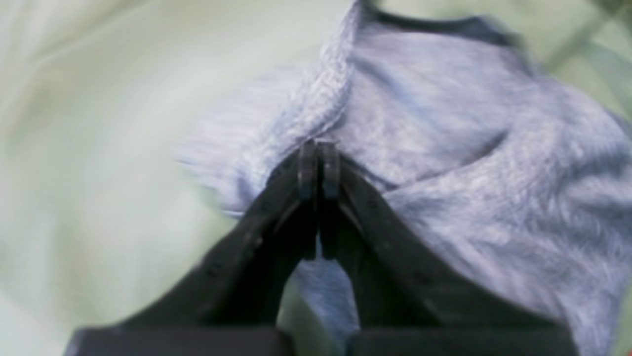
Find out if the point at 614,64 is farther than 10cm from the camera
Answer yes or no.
yes
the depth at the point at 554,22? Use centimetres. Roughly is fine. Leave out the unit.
19
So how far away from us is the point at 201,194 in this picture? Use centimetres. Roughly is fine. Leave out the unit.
16
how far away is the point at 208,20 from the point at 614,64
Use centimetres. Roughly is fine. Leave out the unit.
29
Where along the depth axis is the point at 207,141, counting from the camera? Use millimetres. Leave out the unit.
173
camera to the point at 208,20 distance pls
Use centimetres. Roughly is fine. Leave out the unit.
21
